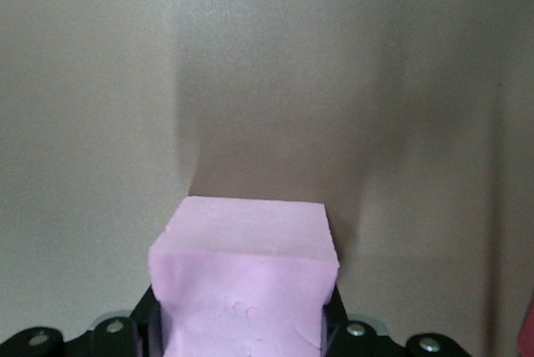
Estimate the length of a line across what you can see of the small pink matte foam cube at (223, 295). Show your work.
Real span ≈ 5.8 cm
Edge pixels: (155, 295), (329, 295)
Apparent span = 329 − 155 = 174 px
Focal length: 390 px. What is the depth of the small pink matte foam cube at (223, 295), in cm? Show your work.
Depth = focal length × real span / apparent span = 390 × 5.8 / 174 = 13.0 cm
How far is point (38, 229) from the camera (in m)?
0.192
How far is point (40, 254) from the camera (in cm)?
19.5
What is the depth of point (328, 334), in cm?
12.2
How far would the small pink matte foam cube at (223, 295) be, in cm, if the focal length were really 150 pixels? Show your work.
Depth = focal length × real span / apparent span = 150 × 5.8 / 174 = 5.0 cm
